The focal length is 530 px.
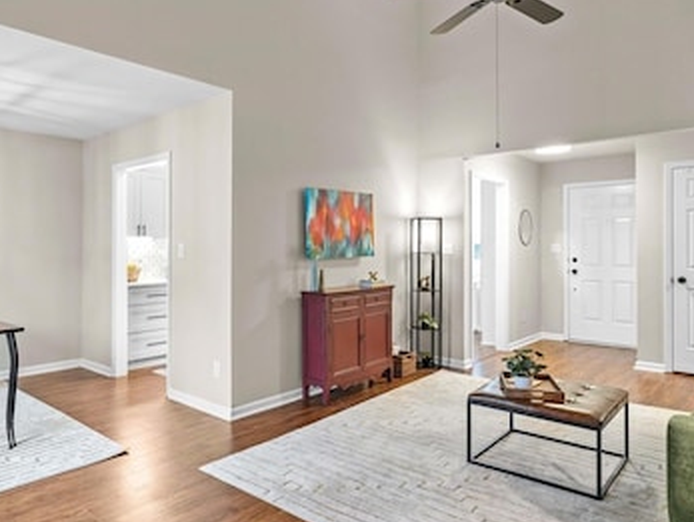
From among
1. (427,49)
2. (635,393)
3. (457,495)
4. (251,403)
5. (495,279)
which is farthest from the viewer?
(495,279)

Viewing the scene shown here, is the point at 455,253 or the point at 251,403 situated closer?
the point at 251,403

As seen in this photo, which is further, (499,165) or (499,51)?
(499,165)

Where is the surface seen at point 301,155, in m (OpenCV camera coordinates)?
(-0.43, -0.97, 4.74)

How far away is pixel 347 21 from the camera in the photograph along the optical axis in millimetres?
5199

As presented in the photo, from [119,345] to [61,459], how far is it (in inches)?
83.8

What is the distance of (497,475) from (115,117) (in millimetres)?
4280

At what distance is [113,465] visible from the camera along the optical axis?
325 cm

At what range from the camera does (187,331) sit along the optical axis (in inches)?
177

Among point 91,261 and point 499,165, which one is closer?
point 91,261

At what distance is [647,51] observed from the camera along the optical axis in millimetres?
4721

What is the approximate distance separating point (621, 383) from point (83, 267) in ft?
18.9

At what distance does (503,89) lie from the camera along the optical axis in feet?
18.2

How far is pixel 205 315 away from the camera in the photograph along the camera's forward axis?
4327 mm

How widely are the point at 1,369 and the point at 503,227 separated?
6020 mm

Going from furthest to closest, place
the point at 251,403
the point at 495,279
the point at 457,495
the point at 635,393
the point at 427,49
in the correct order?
1. the point at 495,279
2. the point at 427,49
3. the point at 635,393
4. the point at 251,403
5. the point at 457,495

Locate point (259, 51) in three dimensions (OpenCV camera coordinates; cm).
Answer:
(-75, -176, 432)

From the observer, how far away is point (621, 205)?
23.4ft

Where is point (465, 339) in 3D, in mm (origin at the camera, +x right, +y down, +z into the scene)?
(1245, 831, 5916)

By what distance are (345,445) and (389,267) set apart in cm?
254

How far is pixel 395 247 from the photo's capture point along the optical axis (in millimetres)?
5933

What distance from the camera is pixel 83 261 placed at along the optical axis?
5.77 m

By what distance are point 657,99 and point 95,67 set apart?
451cm
